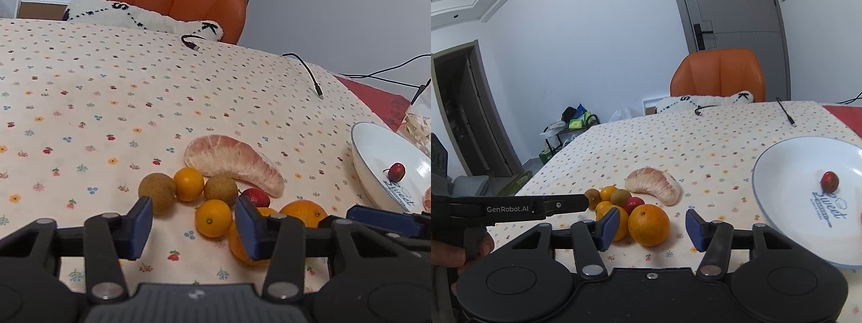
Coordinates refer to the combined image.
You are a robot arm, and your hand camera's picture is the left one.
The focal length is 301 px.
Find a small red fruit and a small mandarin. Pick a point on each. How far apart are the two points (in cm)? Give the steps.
Small red fruit: pixel (396, 170), depth ≈ 30.8 cm
Small mandarin: pixel (213, 218), depth ≈ 18.1 cm
Gap across the image ≈ 23.6 cm
Depth gap = 30.8 - 18.1 = 12.7 cm
Total distance = √(gap across the image² + depth gap²) = √(23.6² + 12.7²) = 26.8 cm
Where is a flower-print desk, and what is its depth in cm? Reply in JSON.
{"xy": [46, 104], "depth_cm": 25.1}
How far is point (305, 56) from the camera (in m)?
1.330
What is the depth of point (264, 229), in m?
0.104
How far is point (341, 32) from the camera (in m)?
1.132
